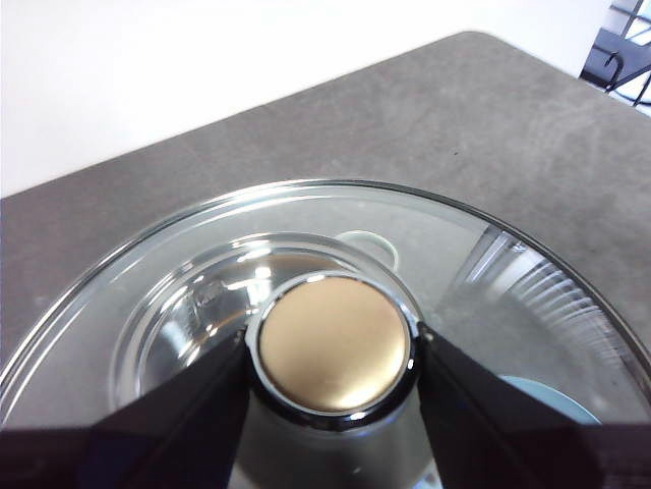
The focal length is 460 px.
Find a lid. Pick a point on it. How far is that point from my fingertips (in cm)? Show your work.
Where the fingertips would meet: pixel (333, 338), depth ≈ 13.3 cm
Lid: pixel (166, 310), depth ≈ 17.9 cm
Ahead = object depth - fingertip depth = 17.9 - 13.3 = 4.6 cm
Right of the fingertips ≈ -6.5 cm
Down from the fingertips ≈ -0.2 cm
Total distance = sqrt(ahead^2 + right^2 + down^2) = sqrt(4.6^2 + (-6.5)^2 + (-0.2)^2) = 8.0 cm
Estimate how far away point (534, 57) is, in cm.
92.0
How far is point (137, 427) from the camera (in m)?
0.078
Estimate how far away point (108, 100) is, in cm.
64.4
